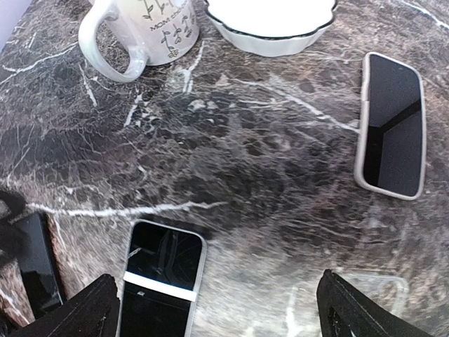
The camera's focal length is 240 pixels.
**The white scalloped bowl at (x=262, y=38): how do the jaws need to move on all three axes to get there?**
Right: 1.5 inches, up: 4.3 inches, forward: 6.1 inches

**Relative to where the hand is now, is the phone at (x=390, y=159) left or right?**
Right

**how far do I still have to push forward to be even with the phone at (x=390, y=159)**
Around 4.2 inches

